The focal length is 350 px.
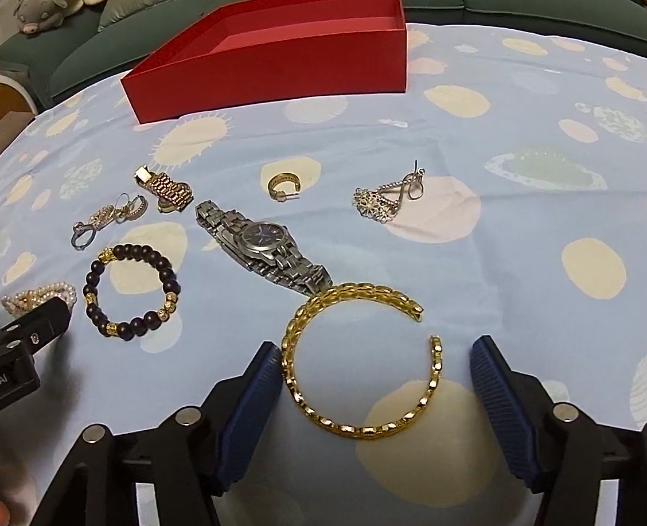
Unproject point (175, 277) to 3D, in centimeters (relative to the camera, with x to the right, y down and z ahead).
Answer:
(-7.2, 0.7, 16.1)

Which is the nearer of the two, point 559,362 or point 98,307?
point 559,362

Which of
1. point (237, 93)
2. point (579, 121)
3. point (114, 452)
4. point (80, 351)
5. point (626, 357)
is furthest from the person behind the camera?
point (237, 93)

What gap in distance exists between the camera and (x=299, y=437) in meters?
0.109

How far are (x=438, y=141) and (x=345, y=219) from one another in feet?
0.263

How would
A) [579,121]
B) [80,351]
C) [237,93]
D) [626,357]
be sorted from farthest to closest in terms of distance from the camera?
1. [237,93]
2. [579,121]
3. [80,351]
4. [626,357]

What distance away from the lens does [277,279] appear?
0.494ft

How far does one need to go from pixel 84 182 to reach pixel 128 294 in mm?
157

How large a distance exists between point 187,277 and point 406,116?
0.538 ft

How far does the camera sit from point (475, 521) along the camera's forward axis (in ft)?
0.263

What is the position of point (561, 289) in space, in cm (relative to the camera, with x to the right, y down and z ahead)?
(9.7, 1.2, 12.2)

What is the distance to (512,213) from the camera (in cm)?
15.0

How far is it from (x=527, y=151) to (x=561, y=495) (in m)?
0.188

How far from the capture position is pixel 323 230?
16.2 cm

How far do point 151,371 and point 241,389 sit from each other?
6.6 cm

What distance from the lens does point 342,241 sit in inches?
6.18

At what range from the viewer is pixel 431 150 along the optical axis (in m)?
0.186

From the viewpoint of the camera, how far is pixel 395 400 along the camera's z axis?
112mm

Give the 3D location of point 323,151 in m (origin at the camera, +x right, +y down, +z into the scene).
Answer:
(-0.001, -0.065, 0.200)

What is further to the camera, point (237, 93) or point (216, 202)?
point (237, 93)

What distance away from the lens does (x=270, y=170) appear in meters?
0.197

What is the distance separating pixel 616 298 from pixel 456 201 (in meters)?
0.090

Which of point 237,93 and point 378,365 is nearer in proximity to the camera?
point 378,365
